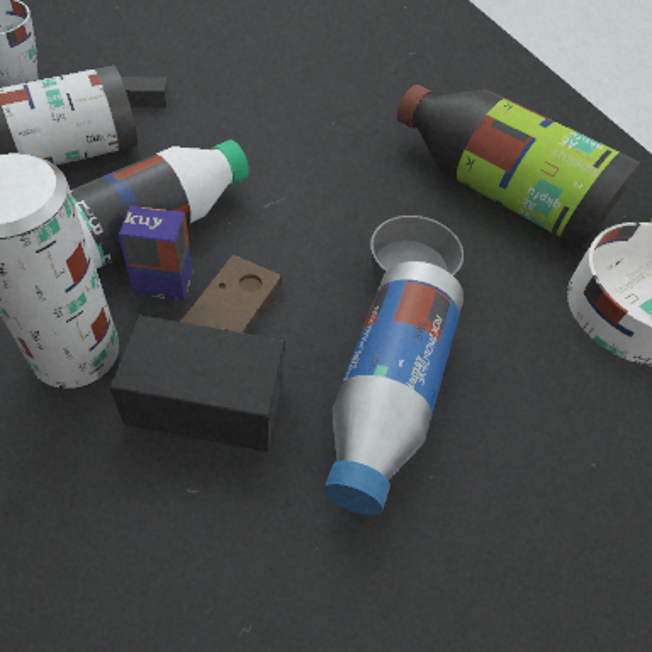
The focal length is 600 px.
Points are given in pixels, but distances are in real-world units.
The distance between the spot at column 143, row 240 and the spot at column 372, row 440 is 0.17m.
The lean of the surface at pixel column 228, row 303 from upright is 90°.
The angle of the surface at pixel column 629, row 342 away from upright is 2°.
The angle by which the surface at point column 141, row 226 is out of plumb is 90°.
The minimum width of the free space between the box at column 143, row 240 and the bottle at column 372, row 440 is 0.12m.
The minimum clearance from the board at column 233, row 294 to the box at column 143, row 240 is 0.01m.
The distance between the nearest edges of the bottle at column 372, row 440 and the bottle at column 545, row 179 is 0.10m.
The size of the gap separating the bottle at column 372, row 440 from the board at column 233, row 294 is 0.06m.
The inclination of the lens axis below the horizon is 54°.
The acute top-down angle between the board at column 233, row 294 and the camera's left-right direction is 65°.
